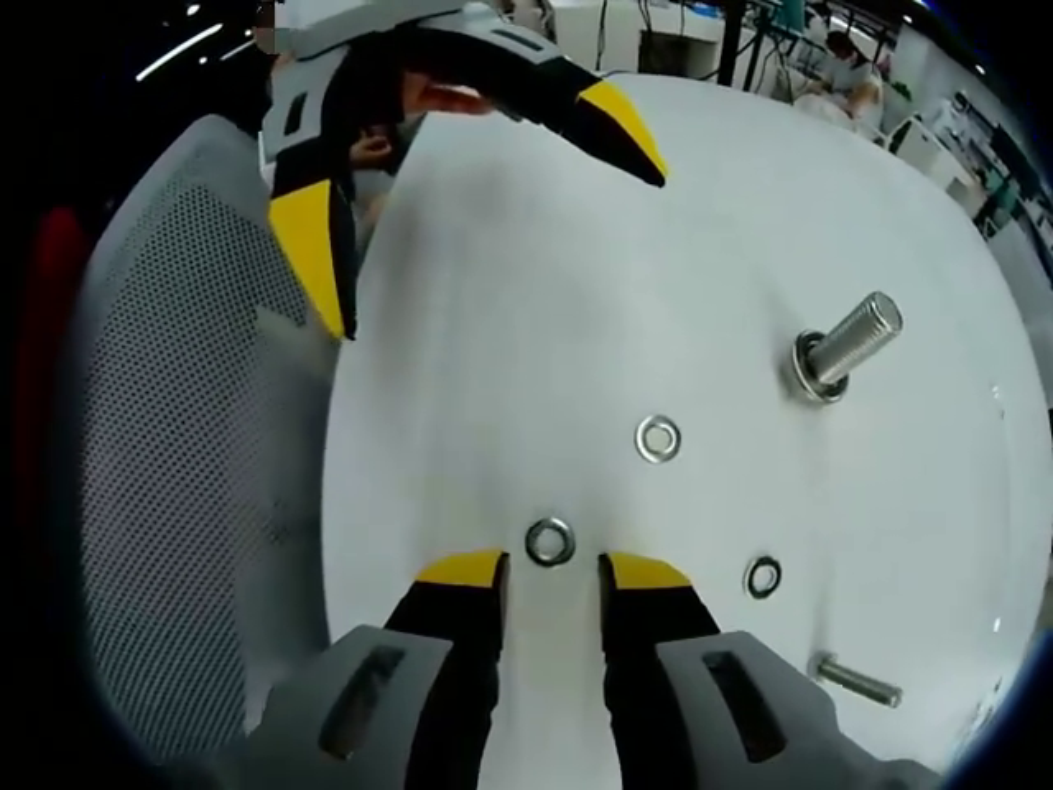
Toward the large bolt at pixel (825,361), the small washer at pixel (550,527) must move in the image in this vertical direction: up.
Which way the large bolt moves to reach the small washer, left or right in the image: left.
